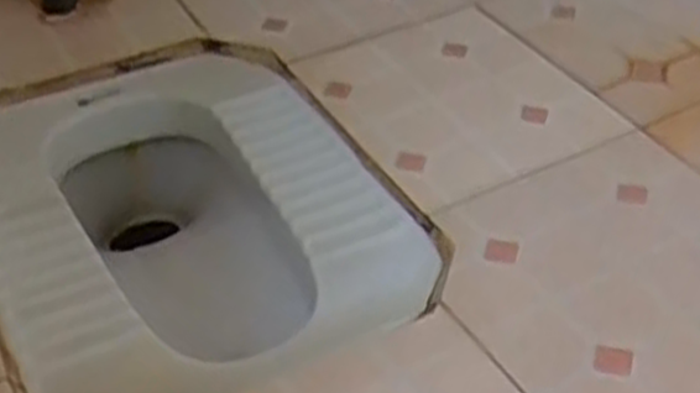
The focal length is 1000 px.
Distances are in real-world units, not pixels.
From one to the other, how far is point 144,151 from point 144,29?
143mm

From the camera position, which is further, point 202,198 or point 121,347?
point 202,198

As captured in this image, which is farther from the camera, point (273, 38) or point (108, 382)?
point (273, 38)

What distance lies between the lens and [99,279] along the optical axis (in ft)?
2.81

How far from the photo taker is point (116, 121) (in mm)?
1098

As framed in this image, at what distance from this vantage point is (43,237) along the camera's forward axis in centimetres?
89.1

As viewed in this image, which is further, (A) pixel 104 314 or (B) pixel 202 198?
(B) pixel 202 198

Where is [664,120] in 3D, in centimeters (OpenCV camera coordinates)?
(31.8, -7.7, 99.3)

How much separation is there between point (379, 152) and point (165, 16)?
353mm

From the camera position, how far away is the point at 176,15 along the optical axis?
3.798 feet

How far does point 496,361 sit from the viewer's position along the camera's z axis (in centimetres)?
75.4

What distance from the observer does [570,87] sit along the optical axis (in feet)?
3.36

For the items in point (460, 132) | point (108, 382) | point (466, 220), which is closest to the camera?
point (108, 382)

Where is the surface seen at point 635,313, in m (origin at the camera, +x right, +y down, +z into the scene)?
(0.229, 0.094, 0.785)

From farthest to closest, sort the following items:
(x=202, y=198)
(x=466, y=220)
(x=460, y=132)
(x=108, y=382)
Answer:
(x=202, y=198), (x=460, y=132), (x=466, y=220), (x=108, y=382)

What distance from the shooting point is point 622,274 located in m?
0.81

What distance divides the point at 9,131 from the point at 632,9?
0.69m

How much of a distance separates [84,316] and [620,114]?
1.780 ft

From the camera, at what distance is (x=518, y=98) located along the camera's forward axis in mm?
1019

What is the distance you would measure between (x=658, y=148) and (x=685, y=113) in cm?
8.9

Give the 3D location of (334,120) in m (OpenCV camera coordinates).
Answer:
(-0.015, -0.077, 1.012)

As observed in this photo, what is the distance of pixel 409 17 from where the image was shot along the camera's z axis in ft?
3.78

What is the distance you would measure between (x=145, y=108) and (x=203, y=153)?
77mm
